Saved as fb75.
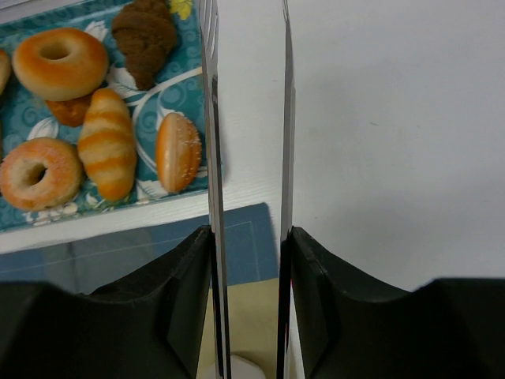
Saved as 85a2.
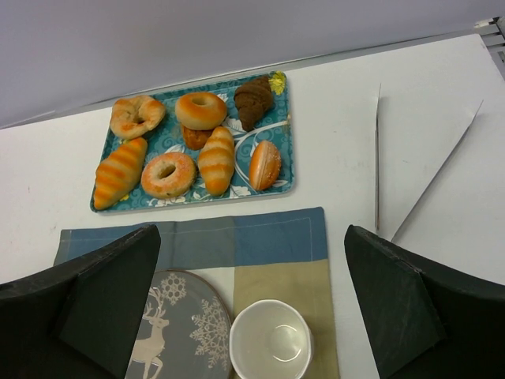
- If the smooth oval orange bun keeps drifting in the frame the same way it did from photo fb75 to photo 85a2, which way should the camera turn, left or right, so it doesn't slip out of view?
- right
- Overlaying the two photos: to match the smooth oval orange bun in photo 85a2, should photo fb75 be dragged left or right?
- right
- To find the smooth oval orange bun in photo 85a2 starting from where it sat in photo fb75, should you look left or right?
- right
